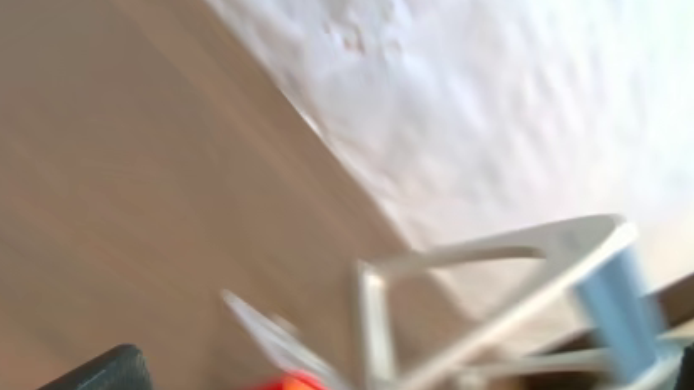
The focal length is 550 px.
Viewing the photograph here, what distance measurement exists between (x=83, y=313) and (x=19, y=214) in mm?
56

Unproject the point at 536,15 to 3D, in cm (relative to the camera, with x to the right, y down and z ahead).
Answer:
(22.7, -21.4, 62.5)

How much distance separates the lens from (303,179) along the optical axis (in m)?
0.593

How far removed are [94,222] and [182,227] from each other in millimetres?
72

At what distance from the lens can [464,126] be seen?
2.372ft

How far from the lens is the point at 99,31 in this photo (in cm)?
39.0

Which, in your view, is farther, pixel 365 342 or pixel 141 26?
pixel 365 342

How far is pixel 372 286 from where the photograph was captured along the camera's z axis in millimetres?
594

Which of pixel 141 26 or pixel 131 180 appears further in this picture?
pixel 141 26

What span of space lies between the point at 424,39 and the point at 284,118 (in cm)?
18.7

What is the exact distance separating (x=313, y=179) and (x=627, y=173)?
53.2cm

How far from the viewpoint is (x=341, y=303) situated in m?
0.551

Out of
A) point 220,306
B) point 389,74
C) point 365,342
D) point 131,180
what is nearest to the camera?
point 131,180

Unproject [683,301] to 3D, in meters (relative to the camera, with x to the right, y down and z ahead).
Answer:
(0.740, 0.236, 1.137)

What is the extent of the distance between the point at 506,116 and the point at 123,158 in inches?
20.33

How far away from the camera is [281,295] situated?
455mm

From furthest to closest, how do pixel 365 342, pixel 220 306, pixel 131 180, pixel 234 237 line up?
1. pixel 365 342
2. pixel 234 237
3. pixel 220 306
4. pixel 131 180

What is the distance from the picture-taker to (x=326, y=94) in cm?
66.4

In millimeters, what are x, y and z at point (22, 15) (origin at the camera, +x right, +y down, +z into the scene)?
(-187, -104, 331)

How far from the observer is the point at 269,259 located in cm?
46.2

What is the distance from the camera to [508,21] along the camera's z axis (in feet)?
2.053

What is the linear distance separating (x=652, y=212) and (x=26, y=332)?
0.943 meters
